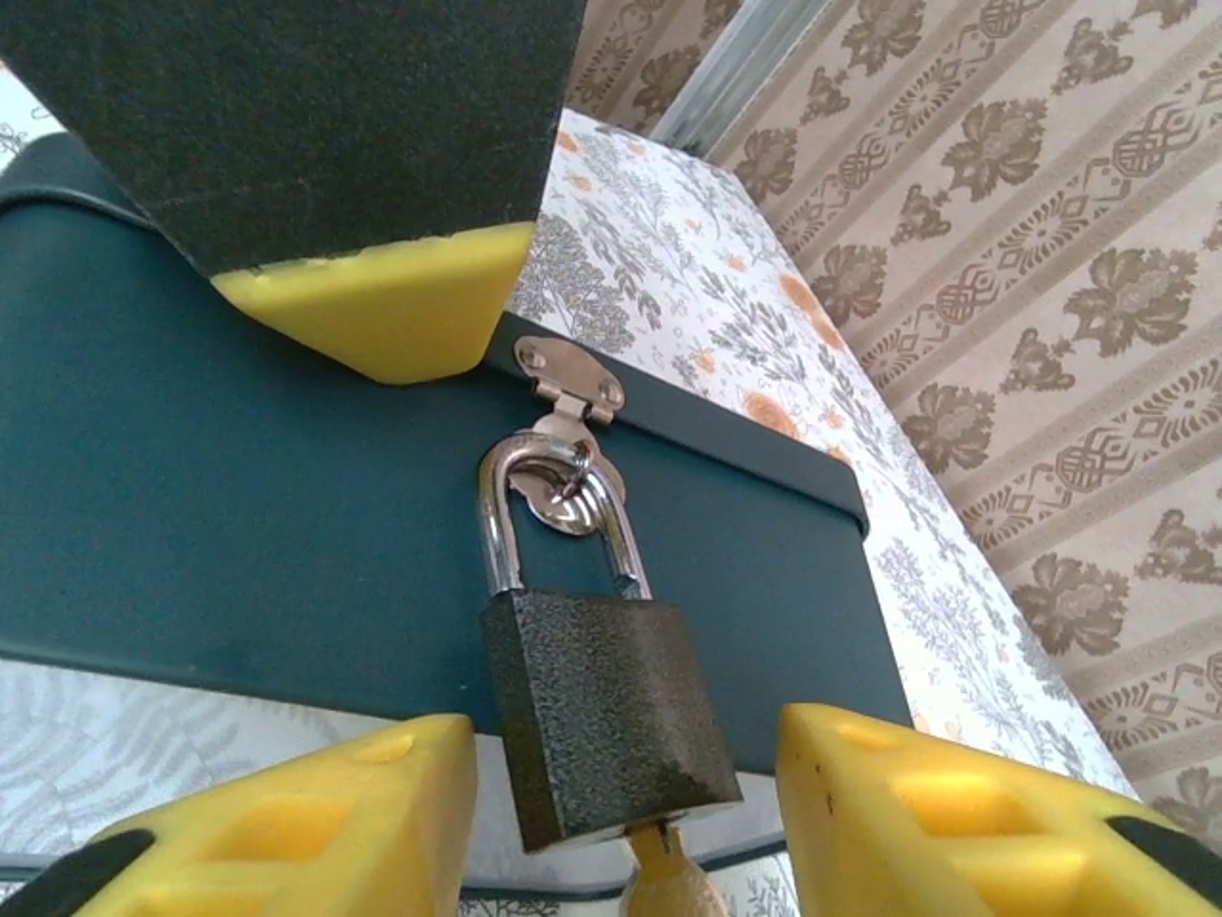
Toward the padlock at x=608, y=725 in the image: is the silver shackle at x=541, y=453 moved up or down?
down
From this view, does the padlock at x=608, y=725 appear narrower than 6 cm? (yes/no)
yes
